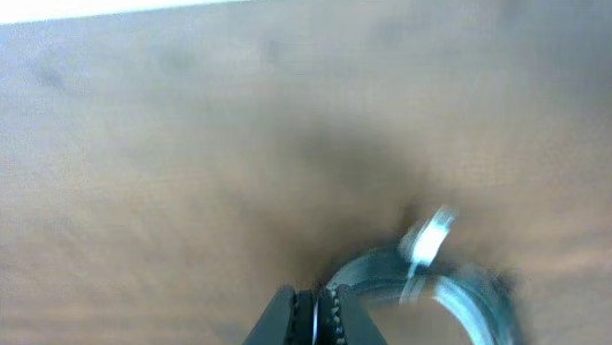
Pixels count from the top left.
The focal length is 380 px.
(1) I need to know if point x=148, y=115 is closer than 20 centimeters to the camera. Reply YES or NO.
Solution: NO
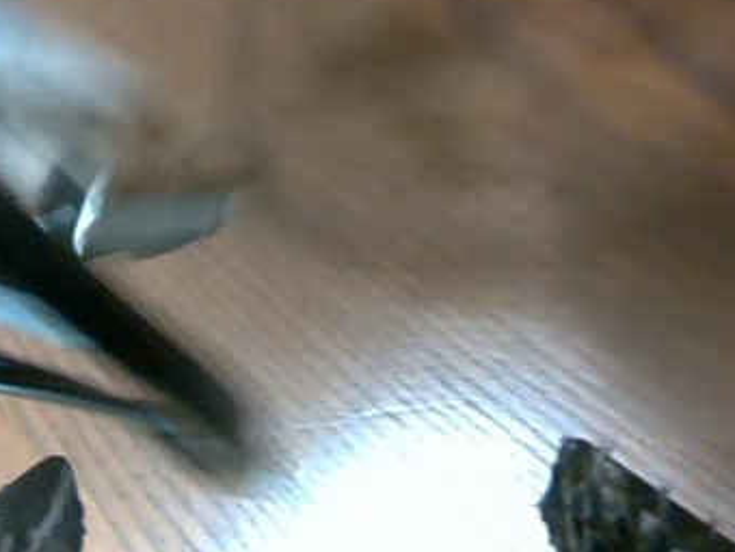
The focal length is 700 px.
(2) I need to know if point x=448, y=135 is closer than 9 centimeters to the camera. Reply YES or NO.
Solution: NO
